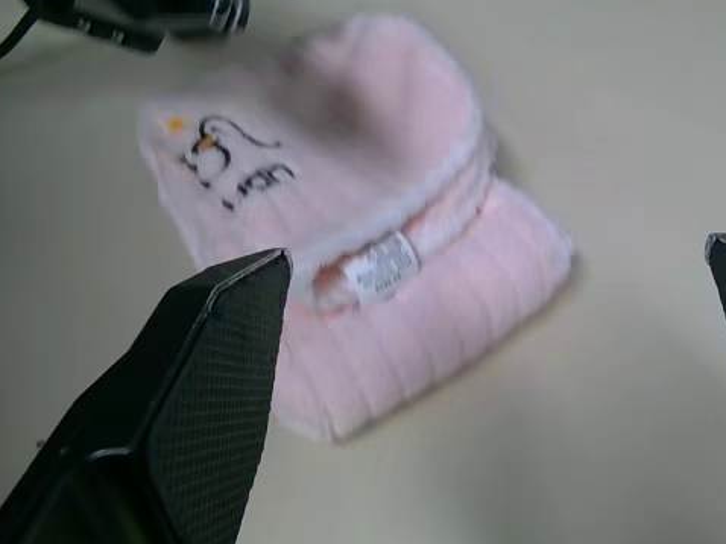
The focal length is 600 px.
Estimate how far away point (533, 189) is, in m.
0.287
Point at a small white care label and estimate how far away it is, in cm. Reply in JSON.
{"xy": [386, 265], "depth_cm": 23.1}
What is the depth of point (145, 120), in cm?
27.8
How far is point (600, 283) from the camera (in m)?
0.248
